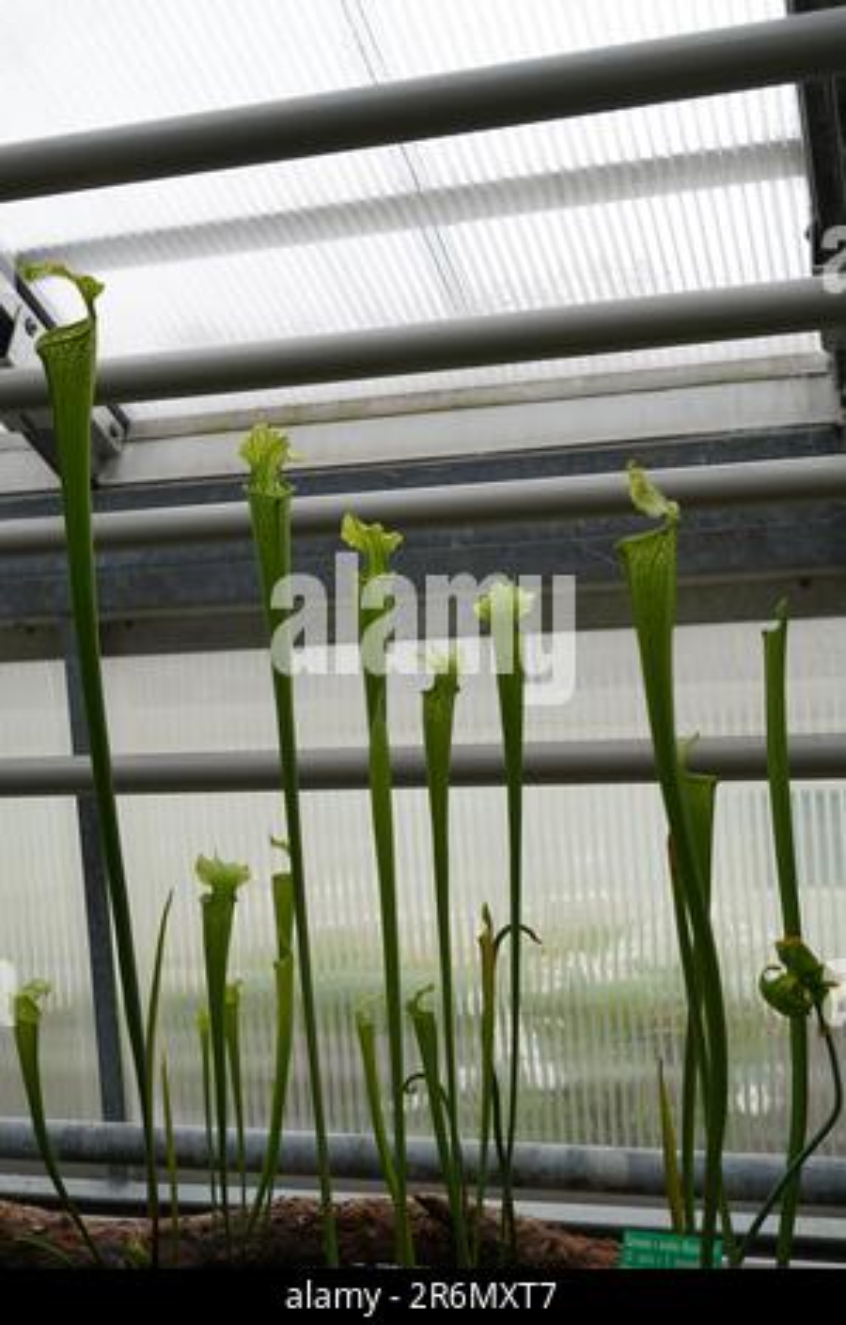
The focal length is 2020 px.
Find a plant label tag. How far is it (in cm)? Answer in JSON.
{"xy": [664, 1250], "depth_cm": 156.2}
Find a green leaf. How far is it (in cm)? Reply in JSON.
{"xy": [83, 601], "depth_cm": 152.3}
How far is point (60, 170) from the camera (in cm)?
183.4
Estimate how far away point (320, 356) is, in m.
1.914
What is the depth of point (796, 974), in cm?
147.5
